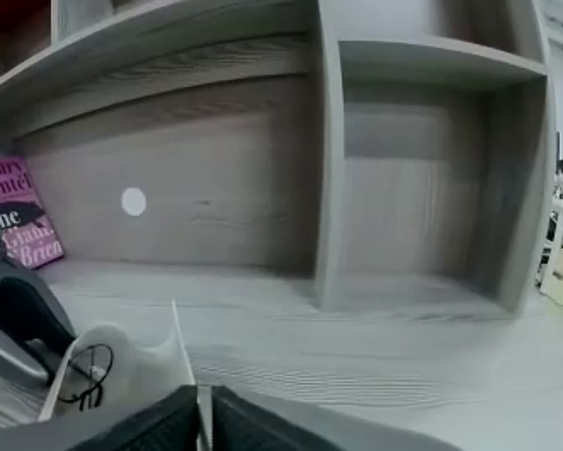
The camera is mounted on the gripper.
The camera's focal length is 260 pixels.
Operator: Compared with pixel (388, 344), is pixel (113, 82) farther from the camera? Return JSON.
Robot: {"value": true}
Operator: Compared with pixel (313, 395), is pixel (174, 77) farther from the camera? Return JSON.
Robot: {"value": true}
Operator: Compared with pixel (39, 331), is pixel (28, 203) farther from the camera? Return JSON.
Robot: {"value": true}
